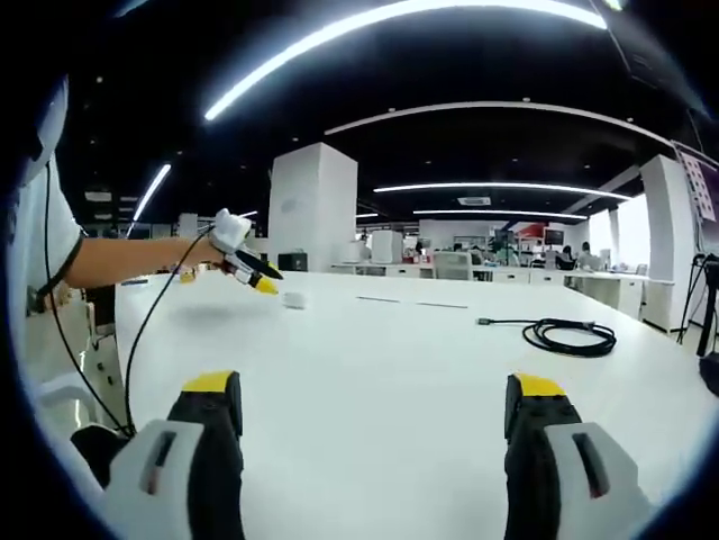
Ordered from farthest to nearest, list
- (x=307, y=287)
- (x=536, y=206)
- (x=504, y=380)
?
(x=536, y=206), (x=307, y=287), (x=504, y=380)

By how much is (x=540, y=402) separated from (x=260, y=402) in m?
0.196

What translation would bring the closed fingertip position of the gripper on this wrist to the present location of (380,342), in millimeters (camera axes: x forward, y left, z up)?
(196, 0, -40)

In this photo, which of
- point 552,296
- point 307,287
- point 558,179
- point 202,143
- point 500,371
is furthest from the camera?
point 558,179

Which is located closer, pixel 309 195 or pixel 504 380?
pixel 504 380

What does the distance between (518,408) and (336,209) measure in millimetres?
3740

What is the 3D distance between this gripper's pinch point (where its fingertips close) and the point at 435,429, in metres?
0.065

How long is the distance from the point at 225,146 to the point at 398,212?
4.148 meters

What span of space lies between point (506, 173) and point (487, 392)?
5.177 m

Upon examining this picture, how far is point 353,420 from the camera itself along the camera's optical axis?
15.3 centimetres

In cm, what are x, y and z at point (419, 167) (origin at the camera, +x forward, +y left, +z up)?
(435.6, -94.7, 216.6)

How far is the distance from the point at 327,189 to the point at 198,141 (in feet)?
7.898

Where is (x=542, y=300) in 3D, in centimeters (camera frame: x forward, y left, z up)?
(56.7, -50.0, -7.7)

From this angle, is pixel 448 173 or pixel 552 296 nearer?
pixel 552 296

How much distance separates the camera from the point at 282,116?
2511 millimetres

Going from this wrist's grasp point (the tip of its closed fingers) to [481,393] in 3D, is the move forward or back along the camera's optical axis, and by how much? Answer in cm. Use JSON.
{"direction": "forward", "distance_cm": 5.2}

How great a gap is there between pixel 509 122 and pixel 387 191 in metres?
3.416

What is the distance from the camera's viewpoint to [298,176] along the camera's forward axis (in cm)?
332.7

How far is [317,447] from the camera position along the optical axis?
0.121 metres

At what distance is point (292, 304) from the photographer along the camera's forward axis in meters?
0.510

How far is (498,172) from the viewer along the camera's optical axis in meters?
4.075

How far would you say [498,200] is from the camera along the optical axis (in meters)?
5.135

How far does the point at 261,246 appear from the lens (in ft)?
12.293

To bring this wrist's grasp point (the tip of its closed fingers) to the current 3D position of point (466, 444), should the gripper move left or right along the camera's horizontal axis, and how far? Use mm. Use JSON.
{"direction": "right", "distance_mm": 51}

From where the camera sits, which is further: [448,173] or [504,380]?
[448,173]

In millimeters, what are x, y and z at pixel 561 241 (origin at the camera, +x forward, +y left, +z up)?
(4227, -4431, 788)

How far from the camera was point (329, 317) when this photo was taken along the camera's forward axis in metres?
0.448
